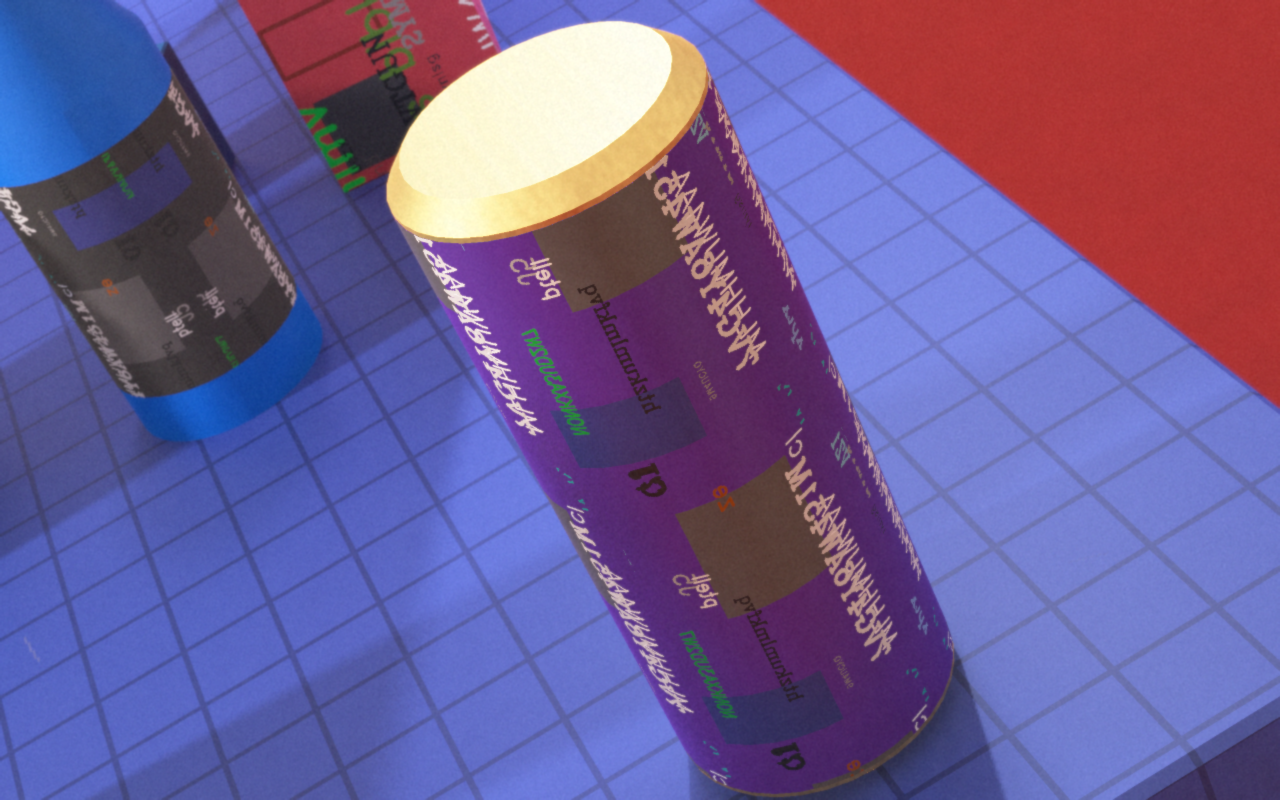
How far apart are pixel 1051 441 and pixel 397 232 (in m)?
0.23

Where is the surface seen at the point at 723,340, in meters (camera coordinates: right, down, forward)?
(0.013, -0.009, 0.357)

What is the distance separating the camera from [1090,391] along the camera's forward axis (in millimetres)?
469

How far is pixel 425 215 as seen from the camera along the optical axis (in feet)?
1.14

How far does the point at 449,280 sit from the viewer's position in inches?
13.87

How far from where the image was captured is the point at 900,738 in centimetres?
40.7

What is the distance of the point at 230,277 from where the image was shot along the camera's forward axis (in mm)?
567

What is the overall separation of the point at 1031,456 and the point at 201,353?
215 millimetres

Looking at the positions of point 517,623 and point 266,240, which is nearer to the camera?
point 517,623

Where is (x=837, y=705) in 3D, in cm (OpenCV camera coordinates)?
(3.3, 5.2, 39.7)

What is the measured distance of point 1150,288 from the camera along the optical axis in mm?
1771

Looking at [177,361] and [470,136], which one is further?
[177,361]

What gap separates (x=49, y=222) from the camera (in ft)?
1.79

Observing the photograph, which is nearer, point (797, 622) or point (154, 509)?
point (797, 622)

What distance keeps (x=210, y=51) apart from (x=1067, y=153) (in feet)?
4.21

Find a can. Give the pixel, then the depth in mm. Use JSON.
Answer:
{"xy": [677, 401], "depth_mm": 358}

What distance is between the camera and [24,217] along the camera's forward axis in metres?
0.55

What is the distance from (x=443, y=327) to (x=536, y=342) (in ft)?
0.76
